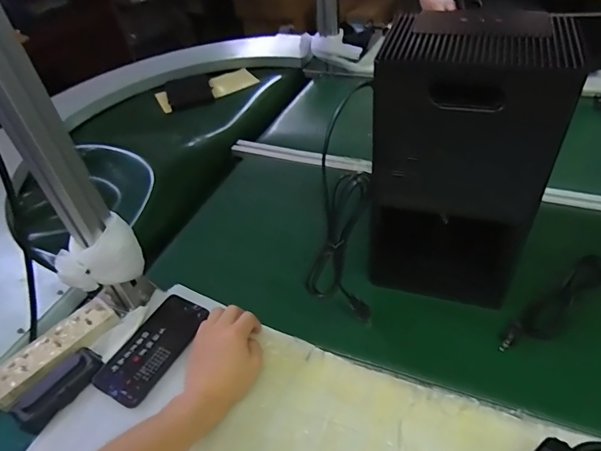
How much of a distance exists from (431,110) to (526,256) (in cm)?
33.3

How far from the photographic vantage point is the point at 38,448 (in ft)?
1.66

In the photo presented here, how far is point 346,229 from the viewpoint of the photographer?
50.6 cm

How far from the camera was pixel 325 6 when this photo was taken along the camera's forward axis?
112.6 cm

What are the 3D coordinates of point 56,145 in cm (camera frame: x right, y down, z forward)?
(-26.4, -8.6, 46.8)

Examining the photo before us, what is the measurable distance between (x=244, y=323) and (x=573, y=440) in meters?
0.38

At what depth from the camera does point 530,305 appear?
60.6 cm

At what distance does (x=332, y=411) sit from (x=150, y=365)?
0.794 ft

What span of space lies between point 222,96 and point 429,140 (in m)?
0.84

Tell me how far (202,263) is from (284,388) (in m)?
0.30

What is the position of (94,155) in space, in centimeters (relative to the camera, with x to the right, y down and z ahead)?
(-40.1, -13.7, 84.4)

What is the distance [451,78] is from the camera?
0.41 meters

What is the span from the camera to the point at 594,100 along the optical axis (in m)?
0.98

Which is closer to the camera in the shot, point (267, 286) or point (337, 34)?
point (267, 286)

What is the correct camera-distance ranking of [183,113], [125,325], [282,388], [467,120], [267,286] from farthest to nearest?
[183,113] → [267,286] → [125,325] → [282,388] → [467,120]

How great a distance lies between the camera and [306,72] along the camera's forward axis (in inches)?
49.01

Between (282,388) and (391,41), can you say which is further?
(282,388)

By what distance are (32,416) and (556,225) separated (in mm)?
759

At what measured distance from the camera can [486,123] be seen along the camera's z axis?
0.42 meters

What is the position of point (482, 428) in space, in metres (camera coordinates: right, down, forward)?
(0.200, 0.223, 0.463)

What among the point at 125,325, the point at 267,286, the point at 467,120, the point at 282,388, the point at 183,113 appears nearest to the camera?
the point at 467,120

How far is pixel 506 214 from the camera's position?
471 mm

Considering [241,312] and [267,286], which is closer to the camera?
[241,312]
